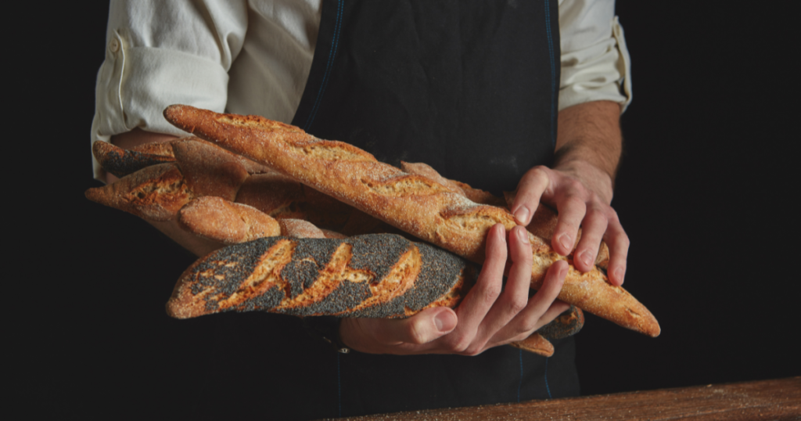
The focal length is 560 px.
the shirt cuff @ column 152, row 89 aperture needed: 11.0 centimeters.
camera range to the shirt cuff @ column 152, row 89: 44.9 centimeters.
